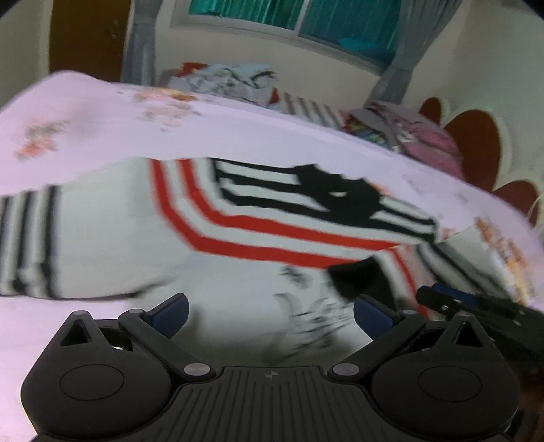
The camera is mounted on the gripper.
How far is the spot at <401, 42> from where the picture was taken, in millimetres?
1276 millimetres

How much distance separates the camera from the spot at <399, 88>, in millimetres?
1560 millimetres

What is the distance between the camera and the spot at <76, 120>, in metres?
0.303 metres

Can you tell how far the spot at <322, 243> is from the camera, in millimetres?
287 millimetres

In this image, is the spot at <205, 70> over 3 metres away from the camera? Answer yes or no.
No

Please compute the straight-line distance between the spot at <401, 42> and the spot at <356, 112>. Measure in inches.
31.3 inches

